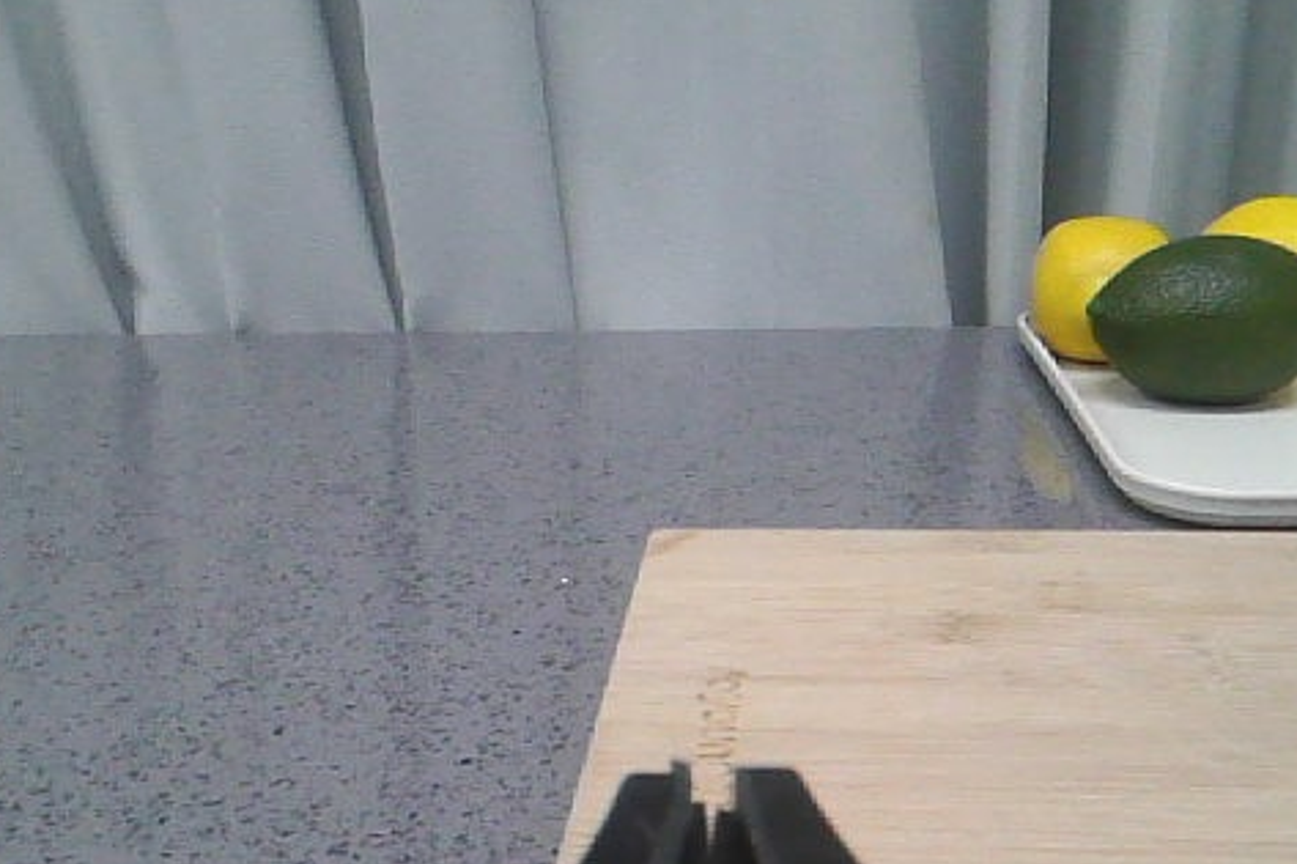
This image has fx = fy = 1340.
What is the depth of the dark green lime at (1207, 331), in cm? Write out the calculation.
Real size ~ 6.3 cm
Edge pixels: (1207, 237), (1207, 404)
Apparent size = 404 - 237 = 167 px
Depth = focal length * real size / apparent size = 1340 * 6.3 / 167 = 50.6 cm
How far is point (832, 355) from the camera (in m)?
0.64
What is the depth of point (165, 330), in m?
0.70
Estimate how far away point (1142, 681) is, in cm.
29.9
